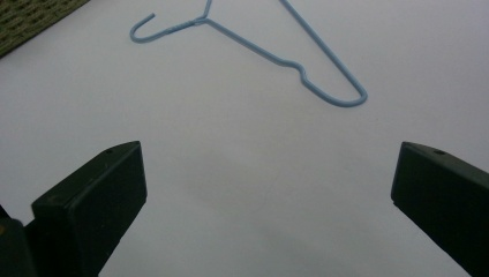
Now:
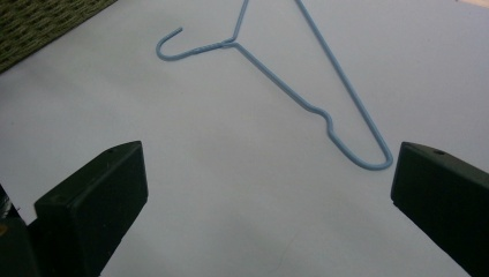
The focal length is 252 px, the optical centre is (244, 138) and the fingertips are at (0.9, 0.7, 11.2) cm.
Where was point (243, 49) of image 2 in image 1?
[214, 23]
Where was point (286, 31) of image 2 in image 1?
[255, 3]
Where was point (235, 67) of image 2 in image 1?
[208, 39]
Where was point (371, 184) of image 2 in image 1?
[349, 119]
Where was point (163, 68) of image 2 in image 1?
[138, 50]
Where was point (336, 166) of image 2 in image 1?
[312, 109]
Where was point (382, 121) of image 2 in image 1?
[353, 65]
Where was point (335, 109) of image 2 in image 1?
[307, 60]
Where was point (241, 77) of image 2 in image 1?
[214, 47]
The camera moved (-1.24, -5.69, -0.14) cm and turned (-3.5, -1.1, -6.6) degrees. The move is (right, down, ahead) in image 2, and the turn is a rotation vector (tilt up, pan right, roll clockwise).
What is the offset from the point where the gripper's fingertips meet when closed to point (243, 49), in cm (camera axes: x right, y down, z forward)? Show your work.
Match in image 1: (214, 23)
Lens distortion: small
Without the rotation = (214, 23) rotated by (3.5, 1.1, 6.6) degrees = (233, 2)
Shift in y = 2 - 49 = -47 px
Pixels from centre = 2 - 138 = -136 px
Depth = (focal length × move down - pixels from centre × move ahead) / shift = (252 × (-5.69) - (-136) × (-0.14)) / (-47) = (-1433.88 - 19.04) / (-47) = -1452.92 / (-47) = 30.9 cm
Right of the camera = (x - centre x) × depth / focal length = (243 - 244) × 30.9 / 252 = -0.1 cm
Down from the camera = (y - centre y) × depth / focal length = (49 - 138) × 30.9 / 252 = -10.9 cm
From the fingertips = (right, down, depth) - fingertips = (-0.1, -10.9, 30.9) - (0.9, 0.7, 11.2) = (-1.0, -11.6, 19.7) cm
Between the fingers? no
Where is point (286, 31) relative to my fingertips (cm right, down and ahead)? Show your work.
Match in image 1: (255, 3)
Lens distortion: small
Without the rotation = (255, 3) rotated by (3.5, 1.1, 6.6) degrees = (277, -15)
Shift in y = -15 - 31 = -46 px
Pixels from centre = -15 - 138 = -153 px
Depth = (focal length × move down - pixels from centre × move ahead) / shift = (252 × (-5.69) - (-153) × (-0.14)) / (-46) = (-1433.88 - 21.42) / (-46) = -1455.3 / (-46) = 31.6 cm
Right of the camera ≈ 5.4 cm
Down from the camera ≈ -13.4 cm
From the fingertips = (right, down, depth) - fingertips = (5.4, -13.4, 31.6) - (0.9, 0.7, 11.2) = (4.5, -14.1, 20.4) cm
Between the fingers? no
